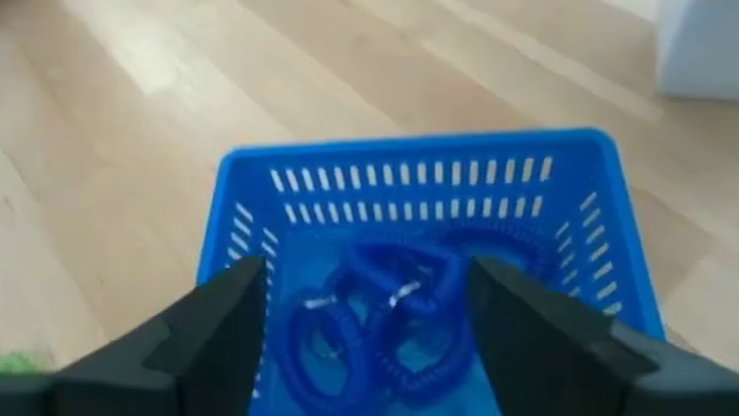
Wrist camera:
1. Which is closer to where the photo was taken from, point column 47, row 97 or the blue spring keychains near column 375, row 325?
The blue spring keychains near column 375, row 325.
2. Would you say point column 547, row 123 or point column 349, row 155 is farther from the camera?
It's point column 547, row 123.
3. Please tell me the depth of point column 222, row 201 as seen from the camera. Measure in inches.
Its depth is about 7 in.
